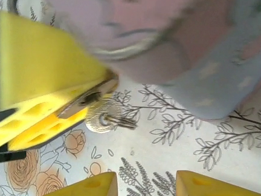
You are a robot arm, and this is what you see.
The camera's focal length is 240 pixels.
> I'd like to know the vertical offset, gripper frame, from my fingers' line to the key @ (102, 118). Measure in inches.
0.6 up
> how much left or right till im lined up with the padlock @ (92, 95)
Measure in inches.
0.9 left
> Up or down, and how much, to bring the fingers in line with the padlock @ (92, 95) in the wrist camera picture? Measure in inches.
1.1 up
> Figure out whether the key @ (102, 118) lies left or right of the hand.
left
